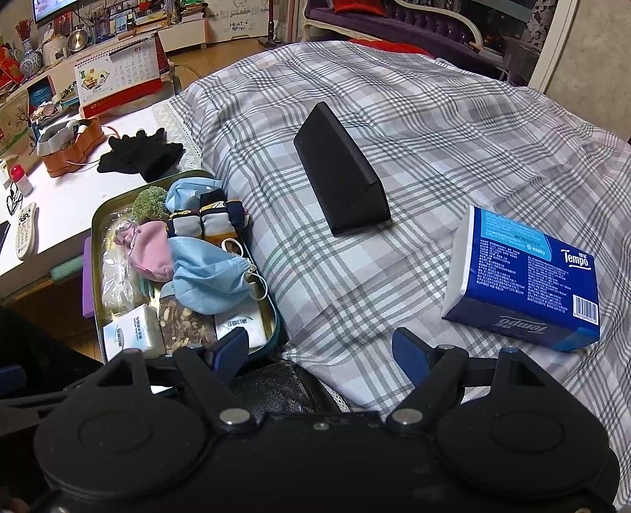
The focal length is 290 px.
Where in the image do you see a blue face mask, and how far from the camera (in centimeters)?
(208, 272), 24.3 centimeters

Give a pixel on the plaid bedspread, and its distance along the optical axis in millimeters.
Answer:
(434, 130), 436 millimeters

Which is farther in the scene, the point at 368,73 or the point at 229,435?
the point at 368,73

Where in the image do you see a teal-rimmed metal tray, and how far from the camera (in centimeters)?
(94, 220), 31.8 centimeters

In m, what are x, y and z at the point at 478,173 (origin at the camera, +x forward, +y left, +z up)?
(0.362, -0.217, 0.122)

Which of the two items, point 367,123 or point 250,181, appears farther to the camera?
point 367,123

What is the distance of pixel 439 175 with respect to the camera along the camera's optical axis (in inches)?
13.73

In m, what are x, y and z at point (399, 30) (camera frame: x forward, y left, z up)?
(1.224, -0.417, 1.266)

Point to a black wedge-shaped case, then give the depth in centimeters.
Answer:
(340,169), 28.2 centimeters

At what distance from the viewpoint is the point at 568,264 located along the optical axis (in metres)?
0.200

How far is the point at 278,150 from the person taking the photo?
365 millimetres

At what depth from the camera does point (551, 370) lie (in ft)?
0.654

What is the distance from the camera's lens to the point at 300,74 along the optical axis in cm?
50.6

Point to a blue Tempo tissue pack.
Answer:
[524,284]

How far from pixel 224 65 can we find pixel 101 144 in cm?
151.1

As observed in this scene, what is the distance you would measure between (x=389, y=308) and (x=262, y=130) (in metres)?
0.306

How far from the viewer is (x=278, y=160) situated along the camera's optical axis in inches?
13.97

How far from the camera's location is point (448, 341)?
0.752 ft

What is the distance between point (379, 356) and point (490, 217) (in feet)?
0.506

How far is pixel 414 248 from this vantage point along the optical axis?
11.02 inches

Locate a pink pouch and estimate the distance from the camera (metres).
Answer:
[152, 252], 0.285 metres

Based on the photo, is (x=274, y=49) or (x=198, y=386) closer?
(x=198, y=386)

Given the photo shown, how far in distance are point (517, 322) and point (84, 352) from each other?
0.806 m
